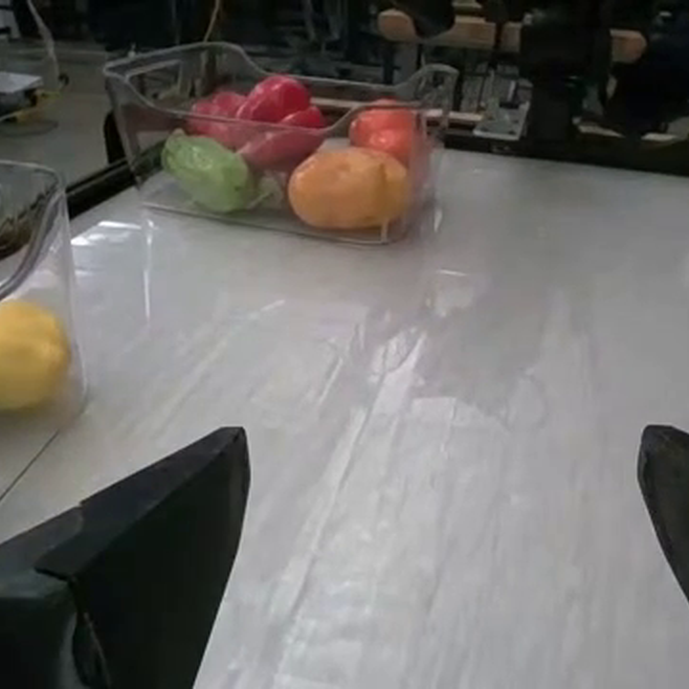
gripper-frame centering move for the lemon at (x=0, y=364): Left 17 cm, down 4 cm
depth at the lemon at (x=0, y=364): 26 cm
